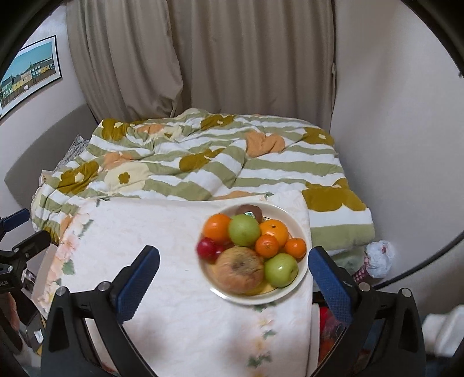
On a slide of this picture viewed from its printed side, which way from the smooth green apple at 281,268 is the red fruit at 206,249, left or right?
Left
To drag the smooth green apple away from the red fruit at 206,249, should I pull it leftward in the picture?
No
